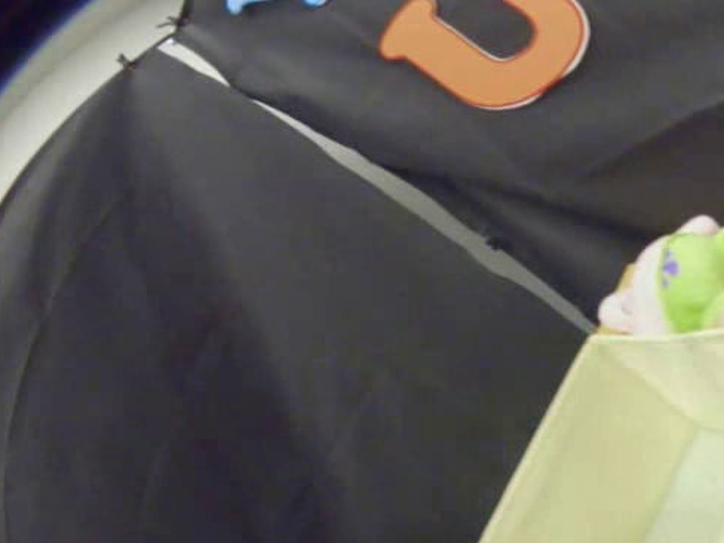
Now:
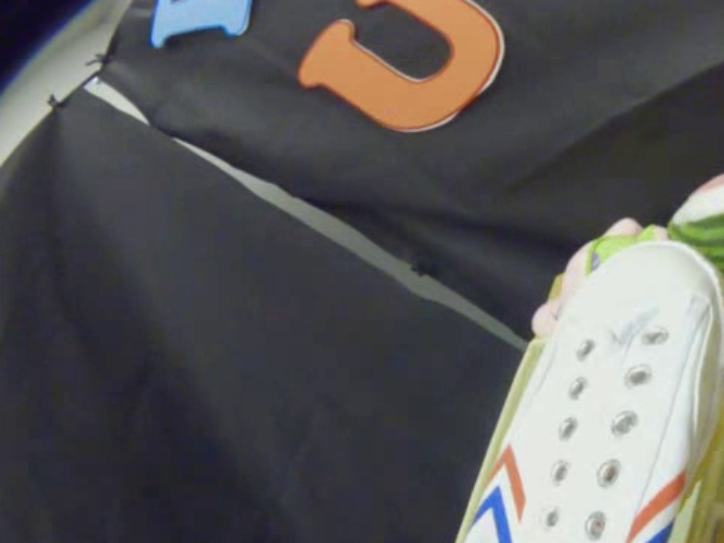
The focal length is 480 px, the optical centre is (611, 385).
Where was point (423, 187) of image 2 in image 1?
[503, 165]
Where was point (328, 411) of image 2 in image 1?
[387, 378]
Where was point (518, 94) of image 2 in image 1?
[602, 80]
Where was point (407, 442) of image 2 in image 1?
[462, 415]
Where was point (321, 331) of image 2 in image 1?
[388, 299]
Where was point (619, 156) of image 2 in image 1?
[705, 150]
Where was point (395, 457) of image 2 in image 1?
[448, 429]
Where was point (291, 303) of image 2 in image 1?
[360, 269]
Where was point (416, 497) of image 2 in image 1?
[463, 470]
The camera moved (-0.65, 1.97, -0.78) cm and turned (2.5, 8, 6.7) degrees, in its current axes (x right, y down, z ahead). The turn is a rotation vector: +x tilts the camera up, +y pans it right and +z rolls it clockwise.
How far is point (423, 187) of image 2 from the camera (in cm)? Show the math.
Match in image 1: (503, 165)
Lens distortion: too large to triangulate
Depth by eye ≈ 68.9 cm
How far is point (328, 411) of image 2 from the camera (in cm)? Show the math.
Match in image 1: (387, 378)
Lens distortion: too large to triangulate
Depth by eye ≈ 74.1 cm
